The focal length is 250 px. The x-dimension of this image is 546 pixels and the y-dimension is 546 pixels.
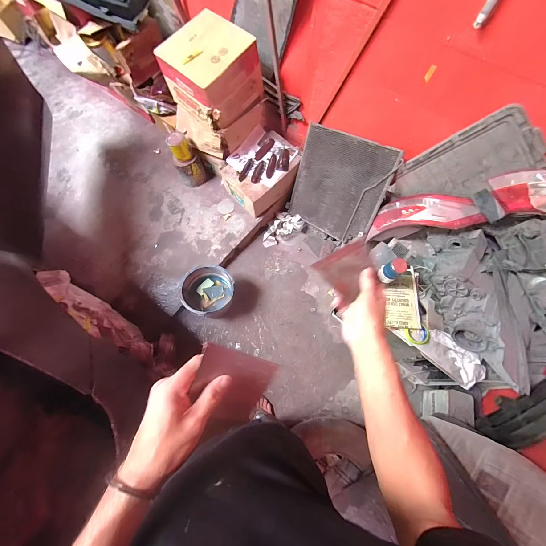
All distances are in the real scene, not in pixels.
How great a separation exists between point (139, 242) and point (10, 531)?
1.273 m

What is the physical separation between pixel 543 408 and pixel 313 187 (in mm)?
1281

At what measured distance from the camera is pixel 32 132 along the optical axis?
116.4cm

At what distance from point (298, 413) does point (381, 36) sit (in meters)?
1.572

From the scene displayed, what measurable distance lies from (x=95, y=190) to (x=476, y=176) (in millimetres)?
2049

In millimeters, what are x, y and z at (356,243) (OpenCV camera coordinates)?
(169, -59, 513)

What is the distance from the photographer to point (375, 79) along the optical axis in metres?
1.005

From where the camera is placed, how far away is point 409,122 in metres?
1.059

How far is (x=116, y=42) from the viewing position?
1301mm

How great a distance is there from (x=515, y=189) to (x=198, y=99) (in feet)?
4.153

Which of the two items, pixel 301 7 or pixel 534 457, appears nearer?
pixel 534 457

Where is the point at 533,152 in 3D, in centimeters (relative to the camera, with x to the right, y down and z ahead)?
(87.0, -40.2, 84.8)

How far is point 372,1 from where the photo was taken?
2.666 ft

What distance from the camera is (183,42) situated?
1.048m

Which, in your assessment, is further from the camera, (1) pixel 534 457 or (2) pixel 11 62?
(2) pixel 11 62

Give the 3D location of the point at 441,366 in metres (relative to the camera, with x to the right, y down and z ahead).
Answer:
(0.661, 0.367, 0.996)

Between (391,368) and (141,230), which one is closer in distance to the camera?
(391,368)

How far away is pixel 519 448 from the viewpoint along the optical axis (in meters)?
0.861

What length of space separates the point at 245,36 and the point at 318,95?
0.391 meters

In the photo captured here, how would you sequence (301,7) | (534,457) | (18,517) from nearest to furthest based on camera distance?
(18,517)
(534,457)
(301,7)

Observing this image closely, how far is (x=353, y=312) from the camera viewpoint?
453mm

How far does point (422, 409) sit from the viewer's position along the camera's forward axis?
1.191 metres

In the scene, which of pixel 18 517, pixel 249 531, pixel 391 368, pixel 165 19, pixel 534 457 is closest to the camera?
pixel 249 531
